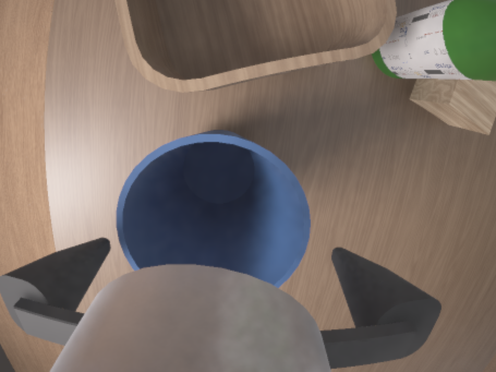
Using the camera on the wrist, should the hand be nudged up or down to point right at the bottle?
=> Up
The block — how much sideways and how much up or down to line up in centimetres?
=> 16.1 centimeters to the right; 7.1 centimeters up
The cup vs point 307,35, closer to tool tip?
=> The cup
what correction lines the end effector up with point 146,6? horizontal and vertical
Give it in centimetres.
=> 4.7 centimeters to the left; 12.2 centimeters up
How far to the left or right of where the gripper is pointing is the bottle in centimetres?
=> 11.9 centimeters to the right
